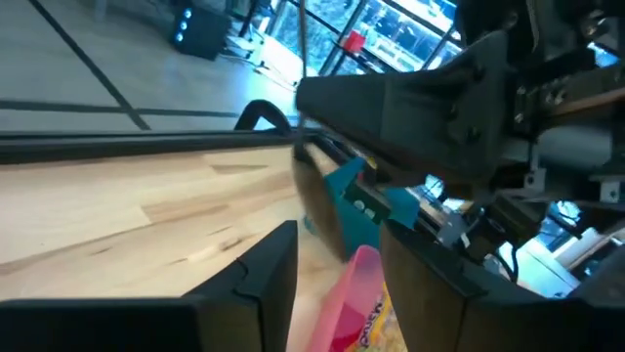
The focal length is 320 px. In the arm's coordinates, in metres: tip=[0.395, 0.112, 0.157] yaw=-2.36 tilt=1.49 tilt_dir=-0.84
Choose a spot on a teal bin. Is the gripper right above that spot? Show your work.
Teal bin: at (361, 219)
Spot straight below the gripper: below the image
Error right in the image: about 0.108 m
Error up in the image: about 0.222 m
Image right, in the arm's axes = (cos(yaw), sin(yaw)) = (cos(-2.36), sin(-2.36)) = (-0.710, -0.704)
Image up, in the arm's axes = (-sin(yaw), cos(yaw)) = (0.704, -0.710)
Move = error right * image right + error up * image up = 0.108 * (-0.710, -0.704) + 0.222 * (0.704, -0.710) = (0.080, -0.234) m
New position = tip + move = (0.395, 0.112) + (0.080, -0.234) = (0.475, -0.122) m
Length of the move = sqrt(0.080^2 + (-0.234)^2) = 0.247 m
Lined up (within 0.02 m)? 0.247 >= 0.02, so no
